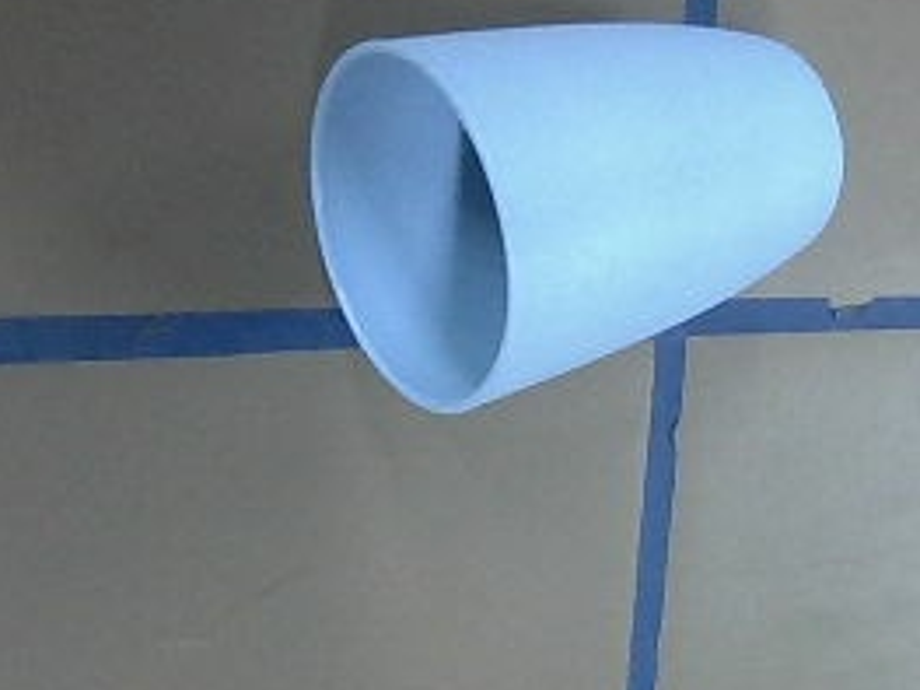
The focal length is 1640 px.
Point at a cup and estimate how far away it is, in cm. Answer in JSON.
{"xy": [540, 197], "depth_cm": 31.6}
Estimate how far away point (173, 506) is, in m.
0.37
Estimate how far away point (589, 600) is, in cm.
43.9
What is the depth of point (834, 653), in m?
0.49
